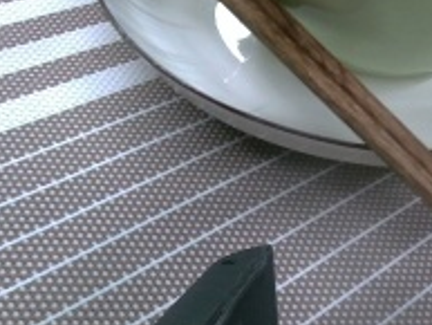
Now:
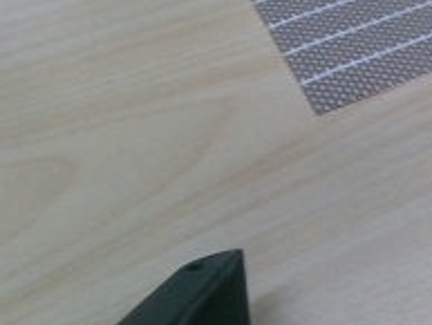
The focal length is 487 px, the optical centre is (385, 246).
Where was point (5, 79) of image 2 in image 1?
out of view
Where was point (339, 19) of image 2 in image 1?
out of view
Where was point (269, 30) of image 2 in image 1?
out of view
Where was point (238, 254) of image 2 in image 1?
on the gripper
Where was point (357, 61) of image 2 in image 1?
out of view
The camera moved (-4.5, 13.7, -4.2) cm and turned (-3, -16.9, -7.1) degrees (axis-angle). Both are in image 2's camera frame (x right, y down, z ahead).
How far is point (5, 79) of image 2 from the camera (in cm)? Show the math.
In image 1: out of view, so can't triangulate
Depth ≈ 13.8 cm
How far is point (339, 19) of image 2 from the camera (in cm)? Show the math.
In image 1: out of view, so can't triangulate
Depth ≈ 14.9 cm
